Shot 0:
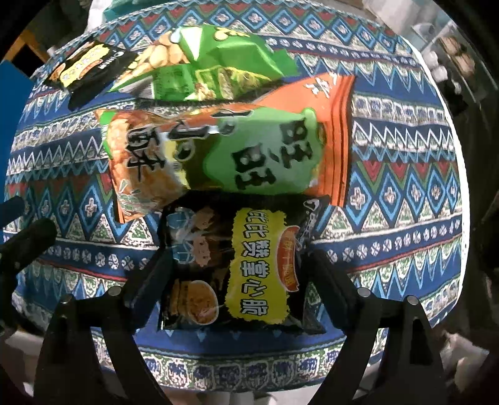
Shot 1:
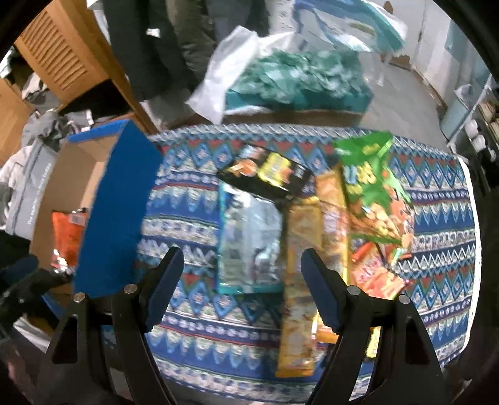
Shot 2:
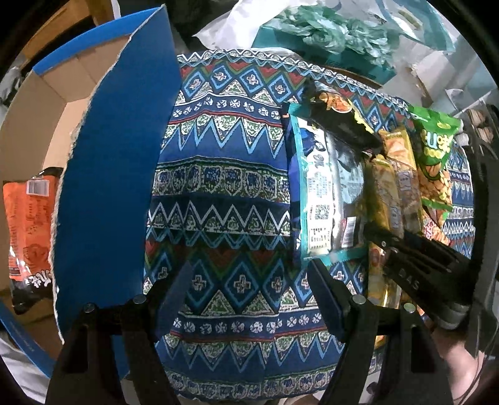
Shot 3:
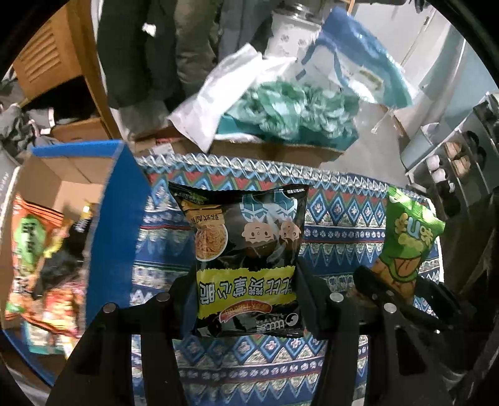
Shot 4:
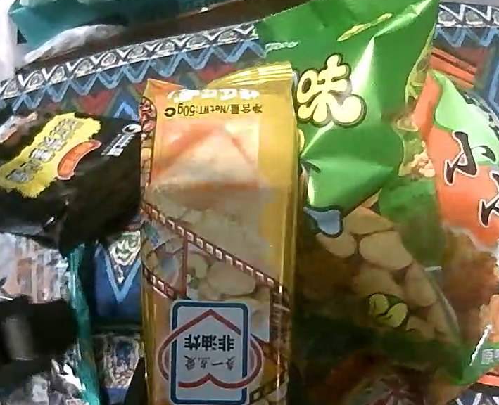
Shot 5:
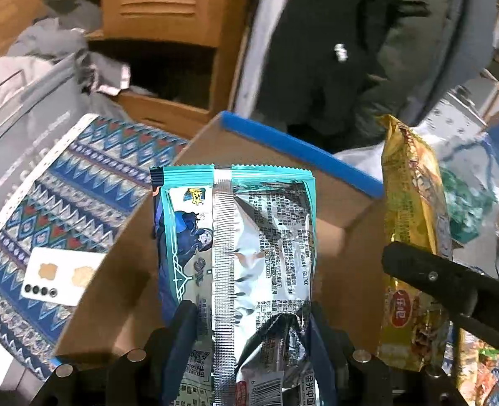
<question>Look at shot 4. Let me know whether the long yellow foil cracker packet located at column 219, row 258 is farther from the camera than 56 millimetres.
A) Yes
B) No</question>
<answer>A</answer>
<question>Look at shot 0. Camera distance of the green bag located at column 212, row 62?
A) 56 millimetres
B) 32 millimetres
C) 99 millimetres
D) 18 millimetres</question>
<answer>C</answer>
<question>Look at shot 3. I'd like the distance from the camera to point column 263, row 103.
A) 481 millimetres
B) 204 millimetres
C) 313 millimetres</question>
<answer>C</answer>
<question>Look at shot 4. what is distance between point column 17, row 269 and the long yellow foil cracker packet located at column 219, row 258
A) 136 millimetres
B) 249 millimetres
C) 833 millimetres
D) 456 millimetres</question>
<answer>A</answer>
